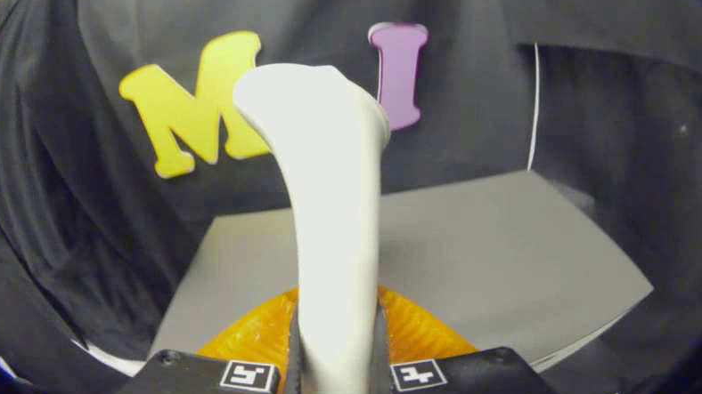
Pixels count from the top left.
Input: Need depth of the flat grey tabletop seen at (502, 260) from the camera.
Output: 26 cm.
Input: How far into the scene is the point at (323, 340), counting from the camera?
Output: 10 cm.
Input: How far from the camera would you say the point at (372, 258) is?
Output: 13 cm.
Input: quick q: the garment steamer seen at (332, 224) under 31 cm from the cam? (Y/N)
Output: Y.
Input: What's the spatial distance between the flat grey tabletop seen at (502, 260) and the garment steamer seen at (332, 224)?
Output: 23 cm.
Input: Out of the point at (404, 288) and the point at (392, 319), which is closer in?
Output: The point at (392, 319).
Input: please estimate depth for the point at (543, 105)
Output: 58 cm.
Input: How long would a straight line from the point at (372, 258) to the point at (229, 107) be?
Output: 56 cm.
